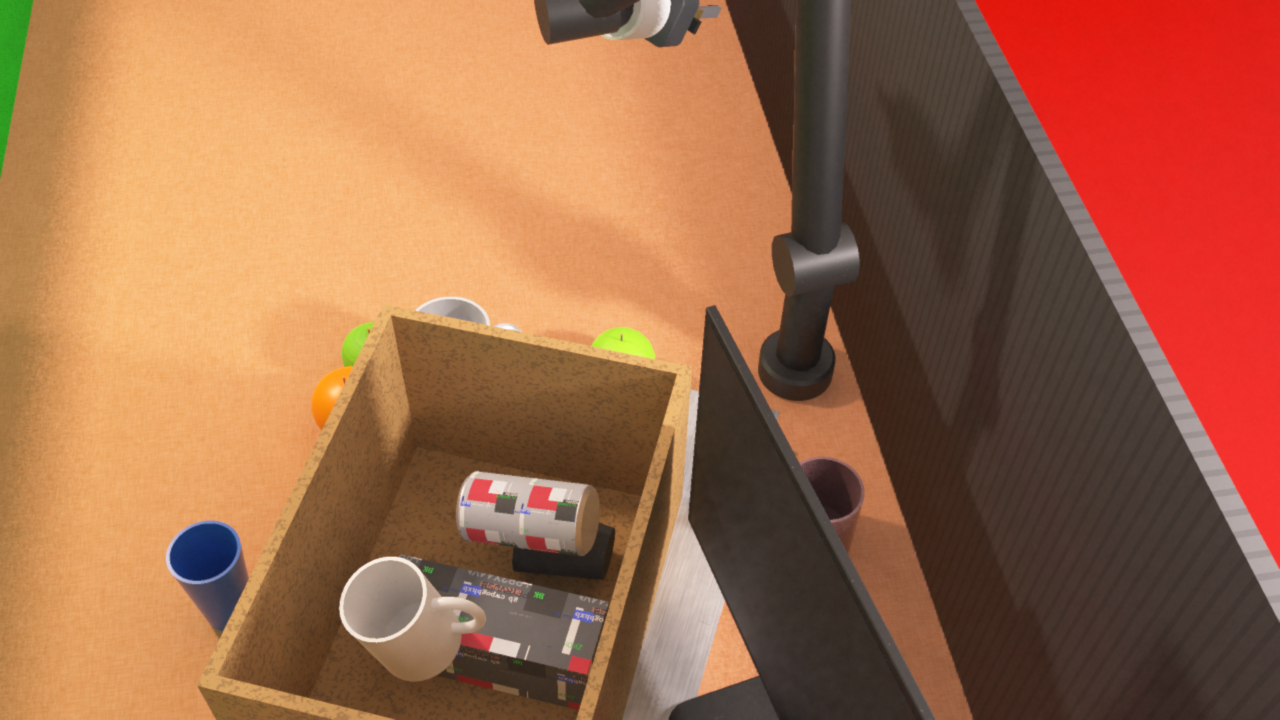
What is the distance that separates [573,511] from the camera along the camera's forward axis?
3.939 ft

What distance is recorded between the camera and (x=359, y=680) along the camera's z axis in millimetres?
1251

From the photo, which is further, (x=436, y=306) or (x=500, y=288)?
(x=500, y=288)

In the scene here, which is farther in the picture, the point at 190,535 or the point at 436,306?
the point at 436,306

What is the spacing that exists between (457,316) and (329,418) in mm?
295

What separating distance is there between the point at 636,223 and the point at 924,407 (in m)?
0.427

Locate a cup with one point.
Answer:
(206, 561)

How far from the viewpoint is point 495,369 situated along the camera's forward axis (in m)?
1.276

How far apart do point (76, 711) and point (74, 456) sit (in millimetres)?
296

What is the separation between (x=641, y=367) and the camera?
3.996 ft

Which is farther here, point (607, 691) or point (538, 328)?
point (538, 328)

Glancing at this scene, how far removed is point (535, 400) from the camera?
1.299 m

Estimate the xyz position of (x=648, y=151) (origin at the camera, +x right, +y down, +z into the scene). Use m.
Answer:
(0.011, -0.271, 1.720)

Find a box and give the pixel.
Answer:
(521,635)

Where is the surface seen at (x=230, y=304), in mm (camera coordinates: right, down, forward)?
(-477, -65, 1545)

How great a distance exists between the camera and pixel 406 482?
1391mm

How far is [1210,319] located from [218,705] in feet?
6.788

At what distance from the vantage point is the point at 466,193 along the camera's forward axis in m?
1.666

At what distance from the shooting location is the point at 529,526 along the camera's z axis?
1.210 metres
